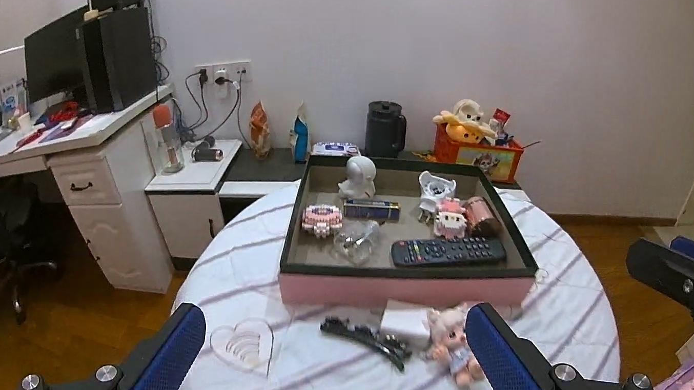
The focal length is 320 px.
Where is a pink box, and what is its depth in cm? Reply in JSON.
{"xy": [319, 276], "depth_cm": 30.7}
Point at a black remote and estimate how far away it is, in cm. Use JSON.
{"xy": [475, 250], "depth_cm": 37.2}
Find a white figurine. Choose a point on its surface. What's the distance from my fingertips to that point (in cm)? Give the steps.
Where the fingertips would meet: pixel (331, 296), depth ~ 13.1 cm
White figurine: pixel (359, 186), depth ~ 46.0 cm
Forward = object depth - fingertip depth = 46.0 - 13.1 = 32.9 cm
Right of the fingertips ~ 3.9 cm
Down from the fingertips ~ -7.6 cm
Total distance = sqrt(forward**2 + right**2 + down**2) = sqrt(32.9**2 + 3.9**2 + (-7.6)**2) = 34.0 cm
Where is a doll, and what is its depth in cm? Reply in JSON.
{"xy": [449, 350], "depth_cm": 26.2}
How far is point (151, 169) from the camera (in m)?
1.078
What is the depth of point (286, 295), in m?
0.327
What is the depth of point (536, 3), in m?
0.915
